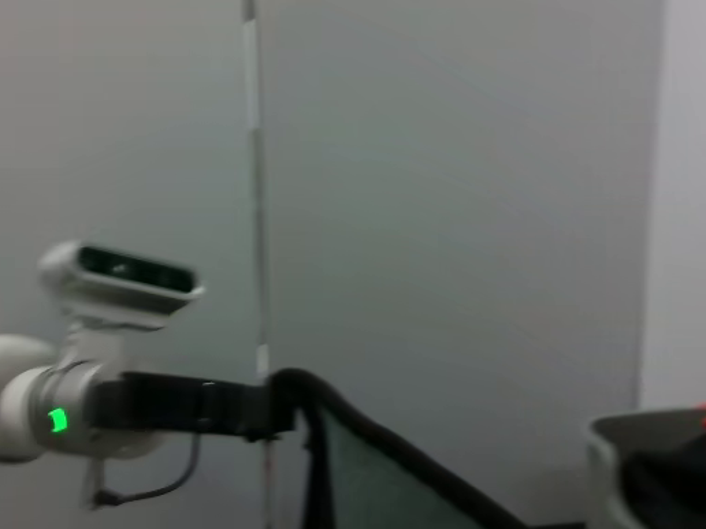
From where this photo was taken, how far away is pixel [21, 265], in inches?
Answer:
about 27 in
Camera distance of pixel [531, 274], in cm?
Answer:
about 79 cm
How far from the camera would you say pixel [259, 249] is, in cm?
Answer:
about 73 cm
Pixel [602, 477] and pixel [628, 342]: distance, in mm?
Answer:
about 317 mm
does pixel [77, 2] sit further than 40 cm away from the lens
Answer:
yes
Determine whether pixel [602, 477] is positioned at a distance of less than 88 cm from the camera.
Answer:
yes
